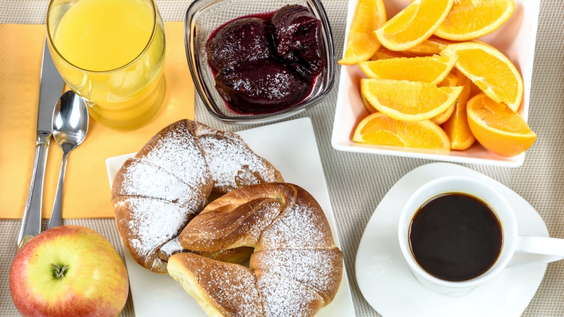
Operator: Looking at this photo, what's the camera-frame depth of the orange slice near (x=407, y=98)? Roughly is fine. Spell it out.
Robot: Fifty-four centimetres
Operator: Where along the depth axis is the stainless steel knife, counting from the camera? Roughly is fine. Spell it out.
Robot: Sixty-one centimetres
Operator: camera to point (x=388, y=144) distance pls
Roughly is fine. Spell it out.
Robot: Fifty-six centimetres
